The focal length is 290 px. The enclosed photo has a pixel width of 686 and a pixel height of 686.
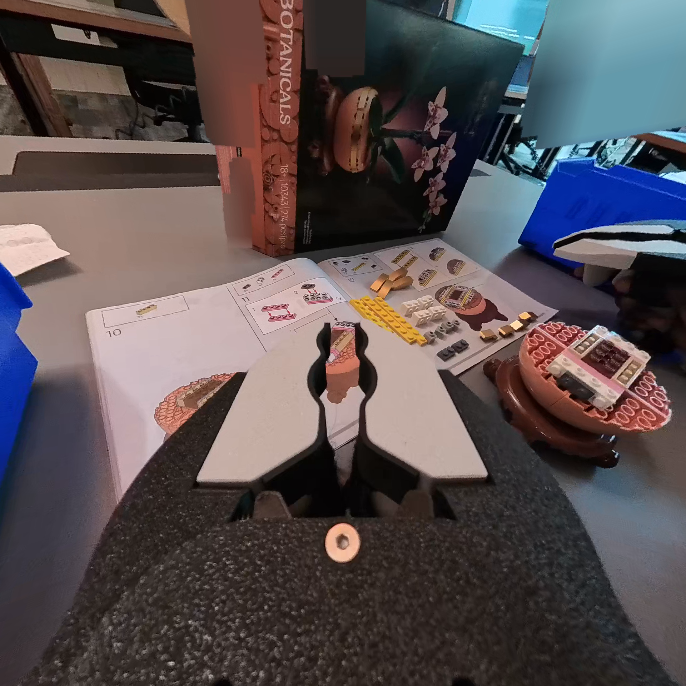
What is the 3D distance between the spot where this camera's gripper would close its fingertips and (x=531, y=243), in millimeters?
385

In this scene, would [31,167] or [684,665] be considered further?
[31,167]

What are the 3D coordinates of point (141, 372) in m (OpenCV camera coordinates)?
(-0.129, 0.019, 0.184)

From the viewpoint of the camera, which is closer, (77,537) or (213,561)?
(213,561)

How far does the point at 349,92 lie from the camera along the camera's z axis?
23.0 centimetres

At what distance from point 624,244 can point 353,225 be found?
244 mm

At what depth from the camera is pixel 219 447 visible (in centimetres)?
7.1

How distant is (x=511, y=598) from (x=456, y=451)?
1.13 inches

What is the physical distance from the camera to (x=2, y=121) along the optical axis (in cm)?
213.7

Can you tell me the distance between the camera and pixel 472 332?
266mm

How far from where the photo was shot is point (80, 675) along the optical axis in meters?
0.04

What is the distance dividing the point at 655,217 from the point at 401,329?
1.012 feet

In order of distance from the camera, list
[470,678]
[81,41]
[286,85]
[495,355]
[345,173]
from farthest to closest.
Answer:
[81,41] > [345,173] > [495,355] > [286,85] > [470,678]

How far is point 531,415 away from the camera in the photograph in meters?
0.18

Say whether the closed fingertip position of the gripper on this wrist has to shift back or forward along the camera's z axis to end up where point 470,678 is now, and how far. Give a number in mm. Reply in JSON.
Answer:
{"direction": "back", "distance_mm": 107}

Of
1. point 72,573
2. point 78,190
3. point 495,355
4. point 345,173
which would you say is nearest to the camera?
point 72,573

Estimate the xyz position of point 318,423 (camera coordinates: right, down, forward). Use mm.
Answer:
(-7, 22, 76)

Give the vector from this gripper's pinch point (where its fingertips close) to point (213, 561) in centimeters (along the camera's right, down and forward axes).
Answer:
(-2.2, 4.5, -9.6)

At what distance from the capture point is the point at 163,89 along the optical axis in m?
1.58

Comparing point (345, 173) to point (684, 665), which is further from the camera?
point (345, 173)

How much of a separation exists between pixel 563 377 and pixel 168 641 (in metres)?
0.19

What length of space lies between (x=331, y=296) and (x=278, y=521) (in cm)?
21.4

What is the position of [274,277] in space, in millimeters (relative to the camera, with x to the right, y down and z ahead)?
(-63, -61, 265)

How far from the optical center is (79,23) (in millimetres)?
1025

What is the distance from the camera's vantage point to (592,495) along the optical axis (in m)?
0.17

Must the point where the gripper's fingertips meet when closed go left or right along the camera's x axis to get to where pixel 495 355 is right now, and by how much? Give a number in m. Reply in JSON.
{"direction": "right", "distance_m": 0.132}

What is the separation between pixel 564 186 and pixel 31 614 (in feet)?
1.75
